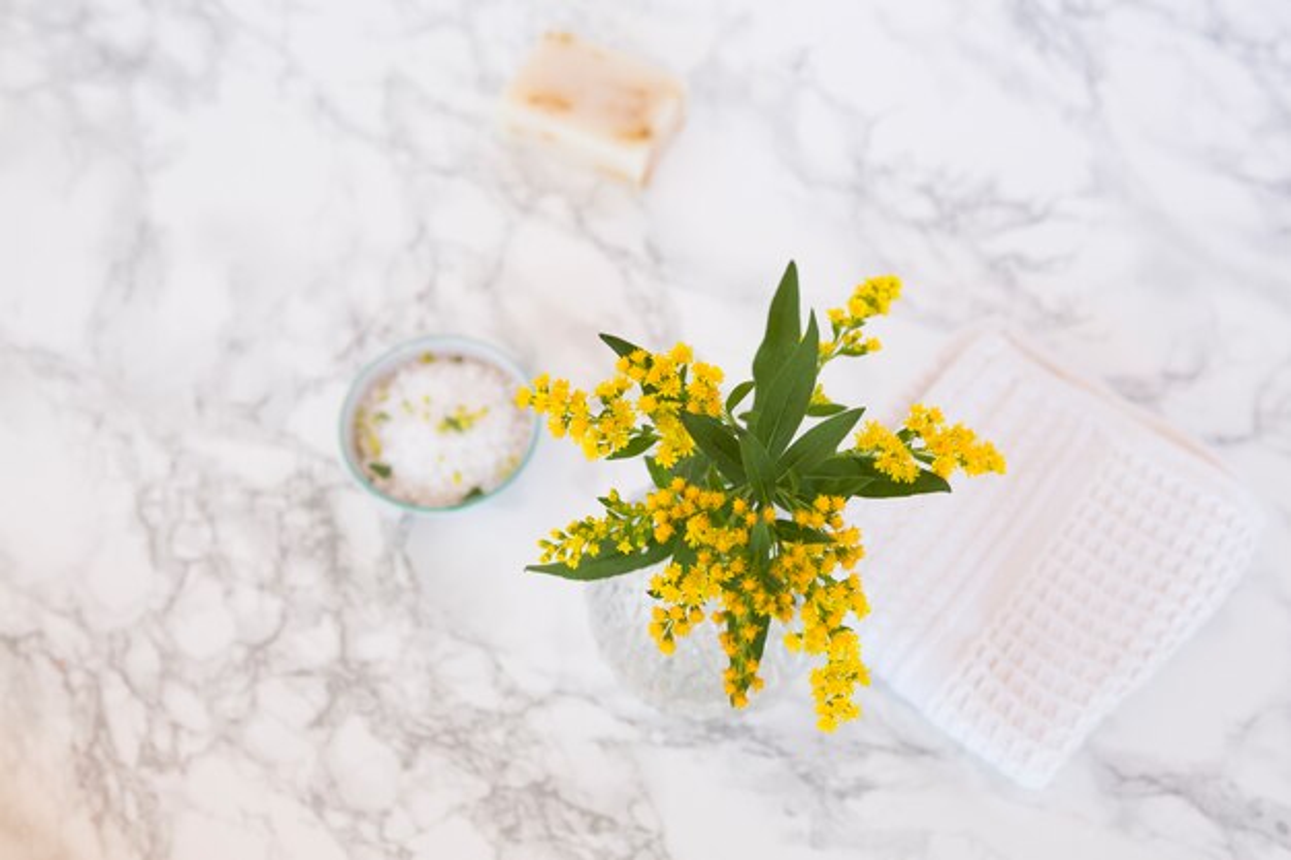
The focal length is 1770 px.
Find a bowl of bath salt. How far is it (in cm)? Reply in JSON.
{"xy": [436, 425], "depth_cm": 86.8}
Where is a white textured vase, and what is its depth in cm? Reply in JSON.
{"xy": [679, 667], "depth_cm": 77.7}
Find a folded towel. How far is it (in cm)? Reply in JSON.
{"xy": [1046, 559], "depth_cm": 81.2}
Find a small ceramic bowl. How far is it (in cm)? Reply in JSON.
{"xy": [384, 372], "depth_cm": 87.4}
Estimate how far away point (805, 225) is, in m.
0.914
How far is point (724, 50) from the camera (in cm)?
94.7
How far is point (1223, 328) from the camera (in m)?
0.897
